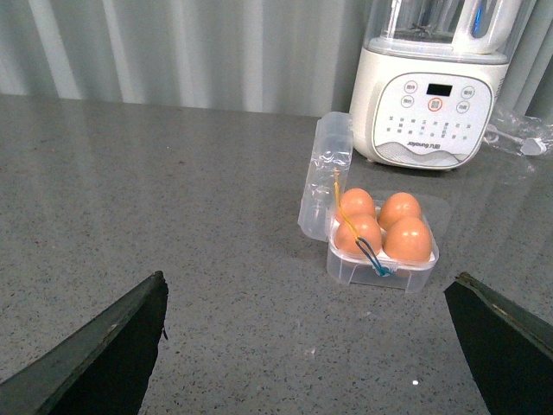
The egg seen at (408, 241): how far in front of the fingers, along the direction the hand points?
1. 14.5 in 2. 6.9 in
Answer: 2
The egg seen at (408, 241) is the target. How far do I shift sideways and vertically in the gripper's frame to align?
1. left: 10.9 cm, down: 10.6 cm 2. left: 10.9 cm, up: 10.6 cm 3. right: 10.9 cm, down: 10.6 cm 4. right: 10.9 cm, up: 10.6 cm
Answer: 3
